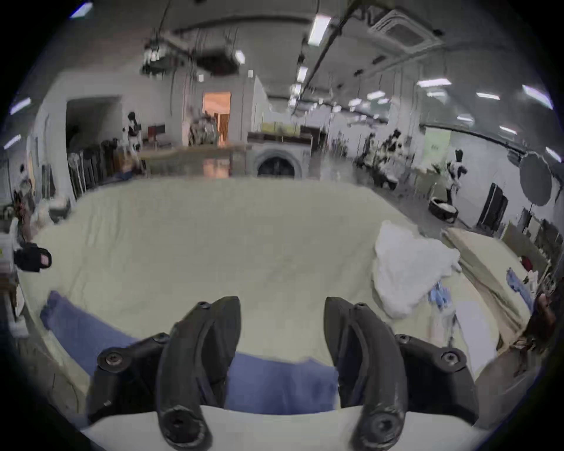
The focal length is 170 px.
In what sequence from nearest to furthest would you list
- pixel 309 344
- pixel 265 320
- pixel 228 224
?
1. pixel 309 344
2. pixel 265 320
3. pixel 228 224

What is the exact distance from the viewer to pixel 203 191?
0.724 meters

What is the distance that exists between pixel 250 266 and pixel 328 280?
181mm

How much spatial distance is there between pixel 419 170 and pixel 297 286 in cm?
487.9

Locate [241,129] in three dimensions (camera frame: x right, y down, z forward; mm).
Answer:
(-1503, -3571, 5465)

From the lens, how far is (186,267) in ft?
1.130

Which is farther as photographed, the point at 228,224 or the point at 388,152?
the point at 388,152

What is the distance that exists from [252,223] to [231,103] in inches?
257.51

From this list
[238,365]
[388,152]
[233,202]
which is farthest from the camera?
[388,152]

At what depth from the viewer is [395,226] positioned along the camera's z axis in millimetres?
570

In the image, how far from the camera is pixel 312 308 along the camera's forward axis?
29.2cm

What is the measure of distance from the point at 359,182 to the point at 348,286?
14.288 ft

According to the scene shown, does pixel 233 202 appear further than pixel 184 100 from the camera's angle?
No

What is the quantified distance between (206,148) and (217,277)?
3.584 feet

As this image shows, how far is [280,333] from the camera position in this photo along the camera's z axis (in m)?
0.247

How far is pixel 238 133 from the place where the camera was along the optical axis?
217.53 inches

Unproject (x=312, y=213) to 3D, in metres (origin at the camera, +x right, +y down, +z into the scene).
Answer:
(0.115, -0.044, 0.617)

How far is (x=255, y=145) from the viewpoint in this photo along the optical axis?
53.32 inches

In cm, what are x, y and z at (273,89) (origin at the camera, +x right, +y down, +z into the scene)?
(-39.2, -620.5, 599.3)

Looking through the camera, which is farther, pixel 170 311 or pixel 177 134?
pixel 177 134

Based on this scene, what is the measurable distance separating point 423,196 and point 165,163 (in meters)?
5.869

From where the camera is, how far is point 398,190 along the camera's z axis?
12.316 feet

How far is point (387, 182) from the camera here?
3533mm
